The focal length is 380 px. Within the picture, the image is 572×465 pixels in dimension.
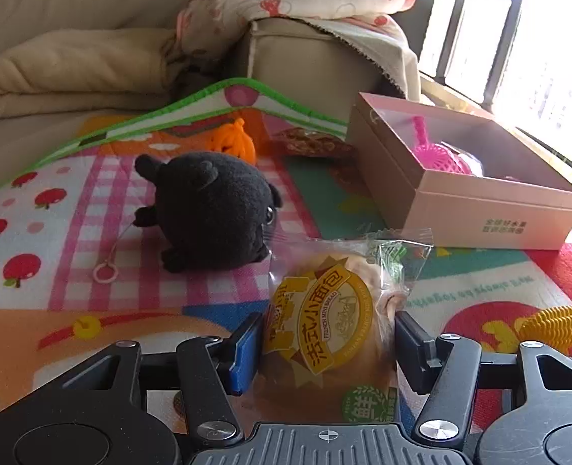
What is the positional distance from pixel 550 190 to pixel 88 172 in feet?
1.375

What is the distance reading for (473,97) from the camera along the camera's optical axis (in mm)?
2677

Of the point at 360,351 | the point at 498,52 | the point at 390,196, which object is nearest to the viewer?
the point at 360,351

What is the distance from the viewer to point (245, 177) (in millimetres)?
216

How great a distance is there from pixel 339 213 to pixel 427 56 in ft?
11.774

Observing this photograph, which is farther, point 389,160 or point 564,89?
point 564,89

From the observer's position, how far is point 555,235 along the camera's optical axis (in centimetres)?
30.3

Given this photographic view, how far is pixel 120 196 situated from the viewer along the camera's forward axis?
294 millimetres

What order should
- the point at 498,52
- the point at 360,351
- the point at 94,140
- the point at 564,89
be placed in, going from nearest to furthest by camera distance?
the point at 360,351, the point at 94,140, the point at 564,89, the point at 498,52

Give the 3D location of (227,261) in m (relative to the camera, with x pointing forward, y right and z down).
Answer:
(0.218, -0.034, 0.017)

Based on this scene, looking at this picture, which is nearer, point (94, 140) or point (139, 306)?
point (139, 306)

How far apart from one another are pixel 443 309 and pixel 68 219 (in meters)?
0.284

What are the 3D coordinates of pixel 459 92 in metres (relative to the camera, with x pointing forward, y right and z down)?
(2.802, 1.444, -1.199)

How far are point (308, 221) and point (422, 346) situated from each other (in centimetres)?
20.9

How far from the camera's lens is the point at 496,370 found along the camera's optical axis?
8.2 centimetres

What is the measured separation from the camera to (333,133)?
0.471m

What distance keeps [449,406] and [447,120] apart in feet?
1.441

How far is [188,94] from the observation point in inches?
29.34

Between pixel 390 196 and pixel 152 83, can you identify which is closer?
pixel 390 196

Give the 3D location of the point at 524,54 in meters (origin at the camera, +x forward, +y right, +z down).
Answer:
(2.107, 1.691, -1.300)

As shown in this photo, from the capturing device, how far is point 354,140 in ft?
1.348

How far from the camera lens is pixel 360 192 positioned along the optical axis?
350 mm

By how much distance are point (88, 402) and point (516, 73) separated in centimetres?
301.0
